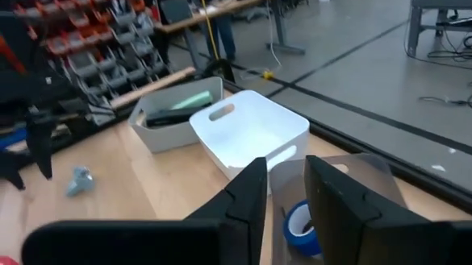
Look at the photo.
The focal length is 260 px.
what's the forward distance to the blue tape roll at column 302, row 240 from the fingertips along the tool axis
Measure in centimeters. 12.6 centimeters.
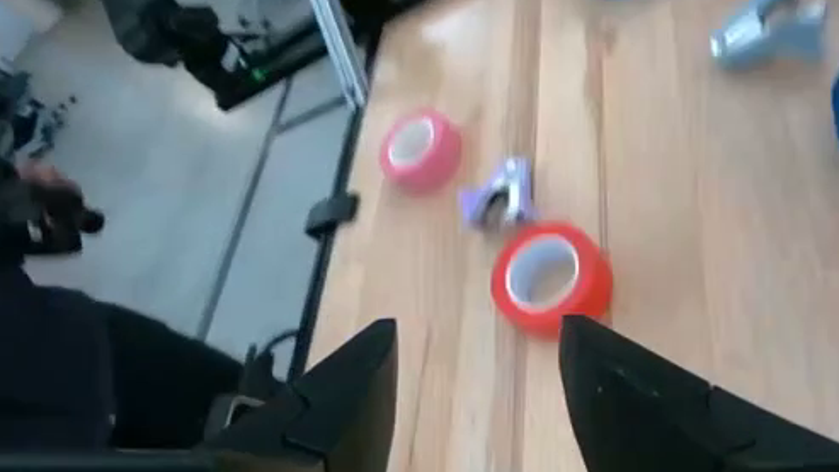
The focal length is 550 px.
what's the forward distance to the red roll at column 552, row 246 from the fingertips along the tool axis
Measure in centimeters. 18.3 centimeters.
